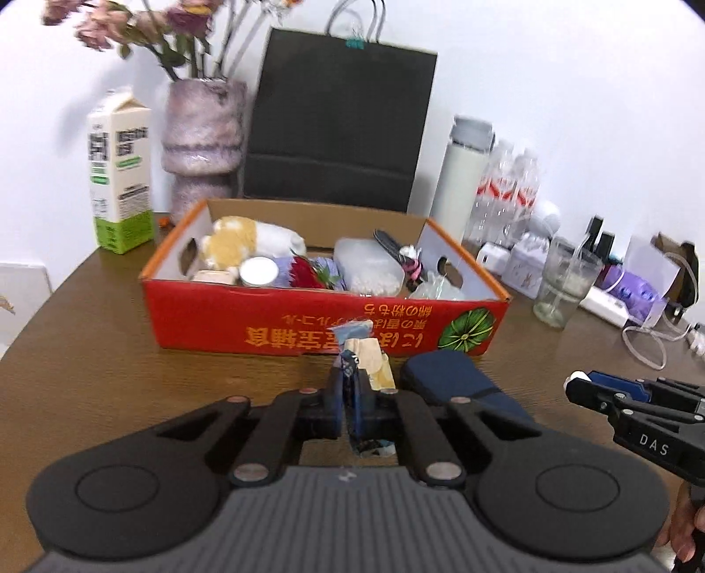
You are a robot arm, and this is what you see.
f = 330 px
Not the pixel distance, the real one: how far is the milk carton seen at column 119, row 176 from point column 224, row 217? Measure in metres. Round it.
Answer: The distance is about 0.16 m.
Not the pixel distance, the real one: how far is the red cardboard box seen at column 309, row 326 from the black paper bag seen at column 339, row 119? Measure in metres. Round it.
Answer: The distance is about 0.32 m.
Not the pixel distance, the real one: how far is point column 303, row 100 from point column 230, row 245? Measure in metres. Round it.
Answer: The distance is about 0.24 m.
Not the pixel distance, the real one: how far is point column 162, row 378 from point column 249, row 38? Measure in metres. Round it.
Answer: The distance is about 0.53 m.
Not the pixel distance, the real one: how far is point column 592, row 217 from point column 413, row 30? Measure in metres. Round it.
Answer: The distance is about 0.63 m.
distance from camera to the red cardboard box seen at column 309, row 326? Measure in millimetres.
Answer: The depth is 260 mm.
